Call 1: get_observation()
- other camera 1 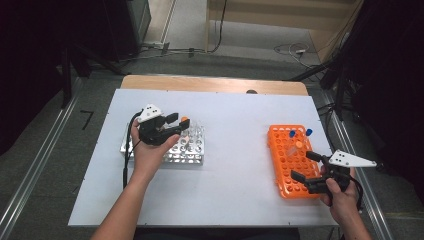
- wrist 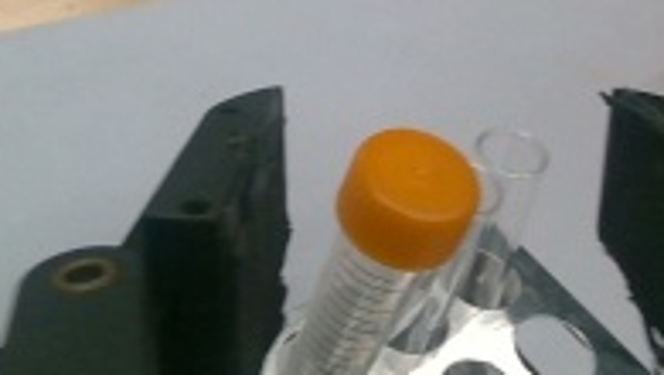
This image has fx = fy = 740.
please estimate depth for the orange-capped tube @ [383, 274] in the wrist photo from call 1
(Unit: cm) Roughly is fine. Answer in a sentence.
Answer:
I'd estimate 12 centimeters.
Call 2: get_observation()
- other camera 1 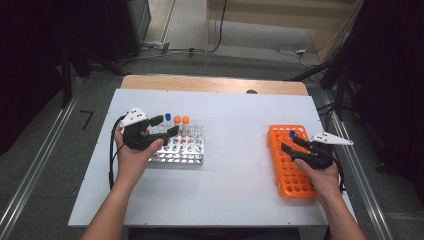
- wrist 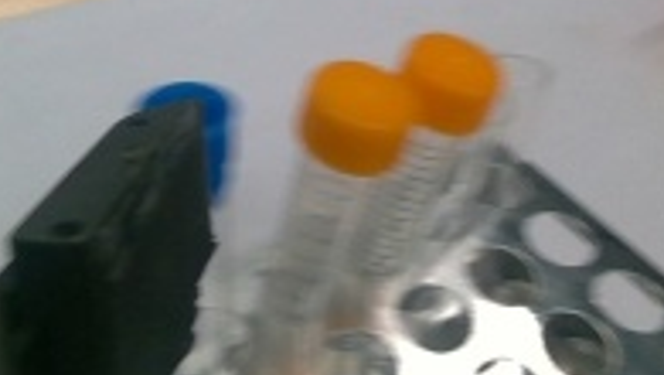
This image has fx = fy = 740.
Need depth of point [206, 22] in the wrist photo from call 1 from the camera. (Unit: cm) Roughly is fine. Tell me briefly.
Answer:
About 35 centimeters from the camera.
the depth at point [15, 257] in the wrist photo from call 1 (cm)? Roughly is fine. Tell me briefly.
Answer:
Depth: 24 centimeters.
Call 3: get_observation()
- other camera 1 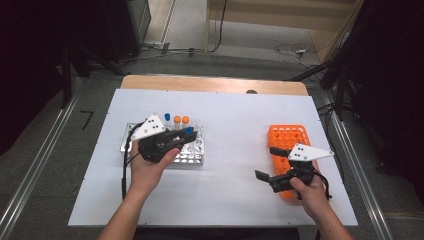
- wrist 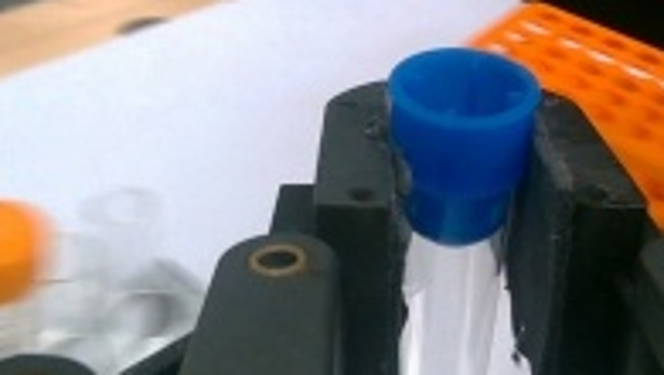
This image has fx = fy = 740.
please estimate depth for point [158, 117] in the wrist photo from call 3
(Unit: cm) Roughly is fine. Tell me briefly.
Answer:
40 centimeters, roughly.
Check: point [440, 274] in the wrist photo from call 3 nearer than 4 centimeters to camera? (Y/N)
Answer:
N
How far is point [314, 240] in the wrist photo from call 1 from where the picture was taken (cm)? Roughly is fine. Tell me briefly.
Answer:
27 centimeters from the camera.
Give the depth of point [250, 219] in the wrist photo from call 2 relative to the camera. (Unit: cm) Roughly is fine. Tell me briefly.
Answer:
Estimated at 28 centimeters.
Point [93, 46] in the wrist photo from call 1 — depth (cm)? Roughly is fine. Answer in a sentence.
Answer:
That's 32 centimeters.
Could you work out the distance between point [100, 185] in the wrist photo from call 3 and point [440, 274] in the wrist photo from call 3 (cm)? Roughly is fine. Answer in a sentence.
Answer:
I'd say 29 centimeters.
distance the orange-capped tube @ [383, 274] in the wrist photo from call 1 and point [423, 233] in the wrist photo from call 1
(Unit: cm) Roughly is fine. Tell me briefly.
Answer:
Close to 1 centimeter.
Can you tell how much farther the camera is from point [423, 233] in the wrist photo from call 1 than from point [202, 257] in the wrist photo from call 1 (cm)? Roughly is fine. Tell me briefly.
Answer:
Estimated 3 centimeters.
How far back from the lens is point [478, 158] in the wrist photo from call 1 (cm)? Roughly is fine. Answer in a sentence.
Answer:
Point [478, 158] in the wrist photo from call 1 sits about 15 centimeters away.
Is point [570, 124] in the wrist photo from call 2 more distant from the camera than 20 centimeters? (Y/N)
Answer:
Y
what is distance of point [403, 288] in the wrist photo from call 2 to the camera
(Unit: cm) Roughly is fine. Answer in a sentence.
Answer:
That's 17 centimeters.
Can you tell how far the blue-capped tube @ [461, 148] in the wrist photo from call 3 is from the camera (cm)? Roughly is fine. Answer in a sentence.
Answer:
I'd estimate 9 centimeters.
